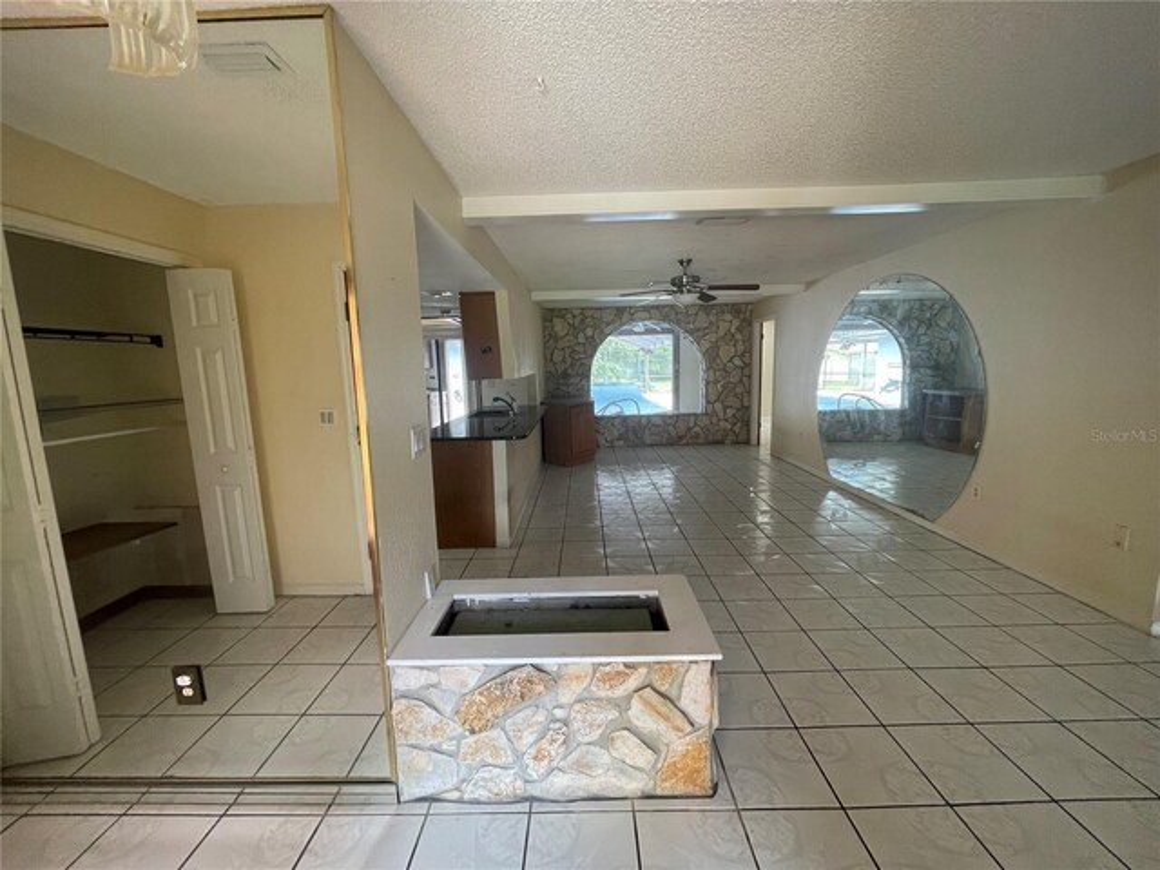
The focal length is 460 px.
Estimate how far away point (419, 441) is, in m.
1.764
